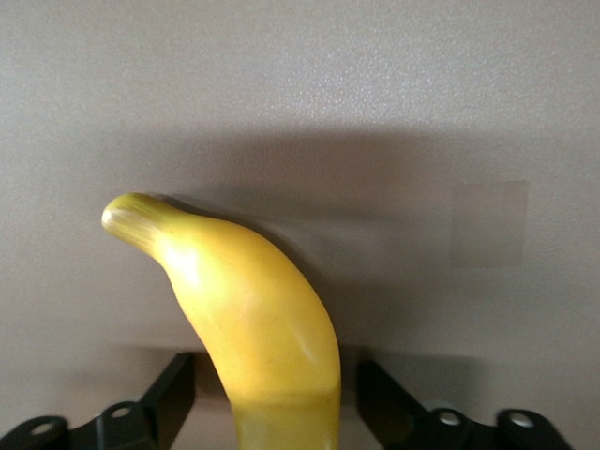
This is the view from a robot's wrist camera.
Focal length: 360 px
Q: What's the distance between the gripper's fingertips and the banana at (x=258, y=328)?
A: The distance separating the banana at (x=258, y=328) from the fingertips is 2.7 inches.
